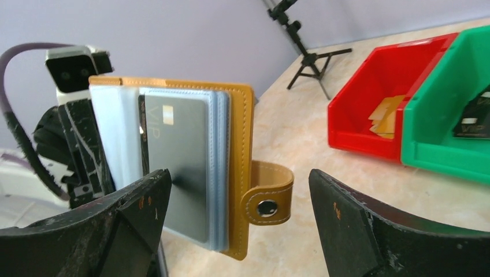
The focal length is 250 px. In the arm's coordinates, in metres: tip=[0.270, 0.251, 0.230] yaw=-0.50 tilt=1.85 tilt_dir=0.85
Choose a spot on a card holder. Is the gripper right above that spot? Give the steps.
Card holder: pixel (260, 179)
Where the gripper would land: (238, 174)
Gap right in the image ≈ 0.013 m
Gap up in the image ≈ -0.010 m
Image right, in the arm's axes = (cos(yaw), sin(yaw)) = (cos(-0.50), sin(-0.50)) = (0.878, -0.479)
Image up, in the arm's axes = (-sin(yaw), cos(yaw)) = (0.479, 0.878)
Move = gap right × image right + gap up × image up = 0.013 × (0.878, -0.479) + (-0.010) × (0.479, 0.878) = (0.007, -0.015) m
Target = tip + move = (0.270, 0.251) + (0.007, -0.015) = (0.277, 0.236) m
Distance to move = √(0.007² + (-0.015)²) = 0.017 m
Lined up (within 0.02 m)? 0.017 < 0.02, so yes
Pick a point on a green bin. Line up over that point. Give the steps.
Green bin: pixel (436, 152)
Where the gripper would land: (238, 174)
Gap right in the image ≈ 0.139 m
Gap up in the image ≈ 0.103 m
Image right, in the arm's axes = (cos(yaw), sin(yaw)) = (cos(-0.50), sin(-0.50)) = (0.878, -0.479)
Image up, in the arm's axes = (-sin(yaw), cos(yaw)) = (0.479, 0.878)
Move = gap right × image right + gap up × image up = 0.139 × (0.878, -0.479) + 0.103 × (0.479, 0.878) = (0.171, 0.024) m
Target = tip + move = (0.270, 0.251) + (0.171, 0.024) = (0.441, 0.275) m
Distance to move = √(0.171² + 0.024²) = 0.173 m
Lined up to begin with (within 0.02 m)? 0.173 ≥ 0.02, so no
